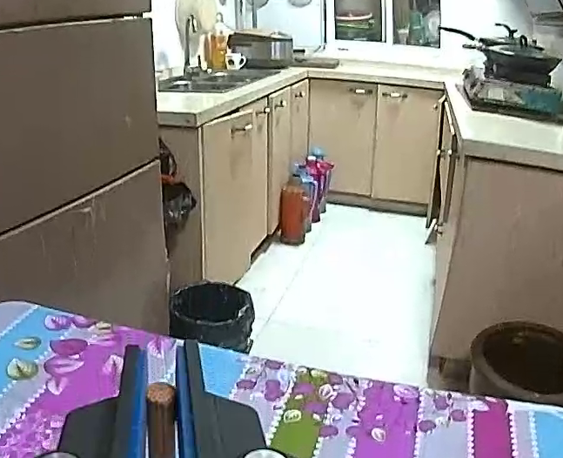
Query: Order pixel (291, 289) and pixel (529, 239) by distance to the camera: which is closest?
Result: pixel (529, 239)
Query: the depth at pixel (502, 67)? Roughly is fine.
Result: 1.9 metres
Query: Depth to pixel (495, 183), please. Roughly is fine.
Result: 1.4 metres
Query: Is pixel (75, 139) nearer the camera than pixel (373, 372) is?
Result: yes
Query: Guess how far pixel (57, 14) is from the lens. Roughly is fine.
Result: 0.8 metres
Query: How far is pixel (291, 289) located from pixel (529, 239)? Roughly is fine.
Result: 1.1 metres
